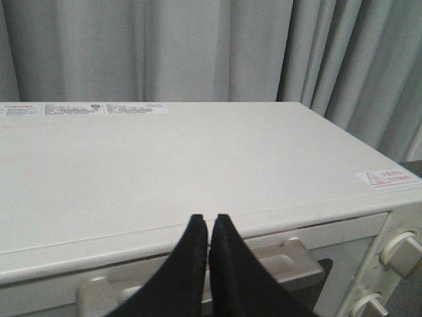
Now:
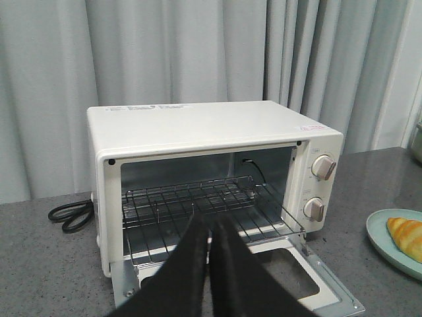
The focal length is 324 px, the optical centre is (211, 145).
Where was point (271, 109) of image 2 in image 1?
[304, 123]
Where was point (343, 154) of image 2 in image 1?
hidden
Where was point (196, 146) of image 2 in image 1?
[155, 244]
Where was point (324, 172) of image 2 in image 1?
[405, 266]
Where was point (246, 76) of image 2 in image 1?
[260, 57]
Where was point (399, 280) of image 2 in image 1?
out of view
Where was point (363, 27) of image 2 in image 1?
out of view
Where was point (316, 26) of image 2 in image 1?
out of view
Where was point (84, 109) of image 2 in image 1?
out of view
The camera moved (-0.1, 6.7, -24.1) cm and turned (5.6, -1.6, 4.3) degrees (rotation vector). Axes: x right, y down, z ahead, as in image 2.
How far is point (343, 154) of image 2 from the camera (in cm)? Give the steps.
Match in image 1: hidden, so can't triangulate
Depth by eye ≈ 95.2 cm
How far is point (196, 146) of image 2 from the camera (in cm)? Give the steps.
Match in image 1: (155, 244)
Lens distortion: small
Corrected for the turn = (155, 244) rotated by (-5.6, 1.6, -4.3) degrees = (171, 283)
Parallax in y = 283 − 146 = 137 px
Pixels from centre = 283 − 145 = 138 px
Depth = (focal length × move down − pixels from centre × move ahead) ÷ parallax = (324 × 6.7 − 138 × (-24.1)) ÷ 137 = (2170.8 − (-3325.8)) ÷ 137 = 5496.6 ÷ 137 = 40.1 cm
